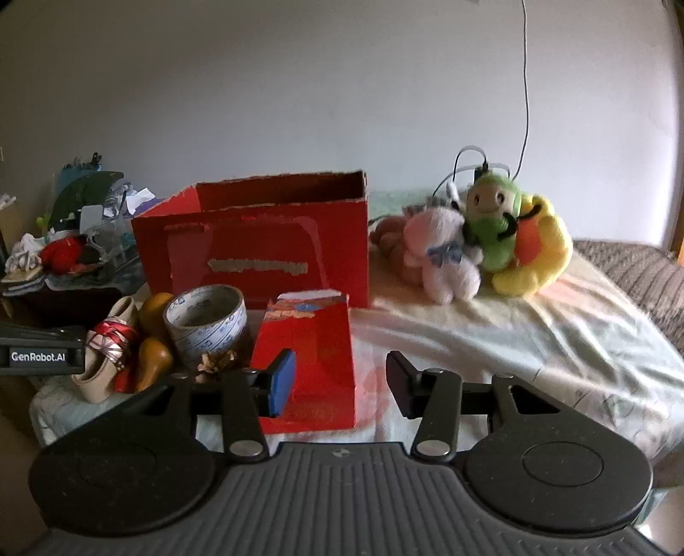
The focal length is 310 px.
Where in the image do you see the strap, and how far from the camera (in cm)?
(107,355), 24.5 cm

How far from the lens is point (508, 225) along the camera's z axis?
14.64 inches

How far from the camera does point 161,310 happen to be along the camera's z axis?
294mm

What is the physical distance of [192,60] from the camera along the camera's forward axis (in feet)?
2.346

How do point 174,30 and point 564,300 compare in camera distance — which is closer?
point 564,300

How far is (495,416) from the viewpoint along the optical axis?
0.067m

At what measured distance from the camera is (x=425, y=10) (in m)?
0.630

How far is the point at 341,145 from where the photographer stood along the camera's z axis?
83.5 centimetres

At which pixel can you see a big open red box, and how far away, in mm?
[257, 248], 352 mm

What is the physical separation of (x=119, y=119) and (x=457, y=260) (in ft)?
3.664

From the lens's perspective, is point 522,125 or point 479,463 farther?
point 522,125

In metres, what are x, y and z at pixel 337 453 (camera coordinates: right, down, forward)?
(-0.001, 0.035, 0.056)

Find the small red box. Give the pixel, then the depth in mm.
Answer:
(310, 364), 237 mm

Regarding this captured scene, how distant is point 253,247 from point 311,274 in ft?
0.242

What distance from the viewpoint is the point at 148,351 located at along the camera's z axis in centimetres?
26.1

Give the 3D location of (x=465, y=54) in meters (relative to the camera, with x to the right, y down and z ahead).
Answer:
(0.342, -0.620, 0.684)

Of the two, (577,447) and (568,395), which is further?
(568,395)

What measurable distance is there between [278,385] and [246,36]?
0.961 metres

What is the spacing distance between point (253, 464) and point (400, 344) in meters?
0.285

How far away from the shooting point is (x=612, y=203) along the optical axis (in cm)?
82.7
